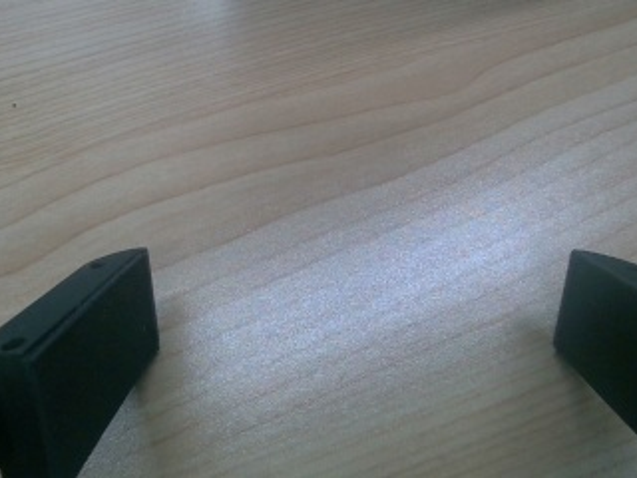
From the lens, the spot at pixel (192, 409) is about 92 mm away.
In the real scene, the spot at pixel (192, 409) and the spot at pixel (34, 104) are separated by 106 mm, point to point.
The image puts the spot at pixel (626, 289) at a depth of 68 mm.
Of the spot at pixel (34, 104) and the spot at pixel (403, 389), the lower depth value goes to the spot at pixel (403, 389).
The distance from the camera to the spot at pixel (460, 186) is 118 mm.
Looking at the spot at pixel (379, 64) and the spot at pixel (190, 325), what sits nearer the lens is the spot at pixel (190, 325).
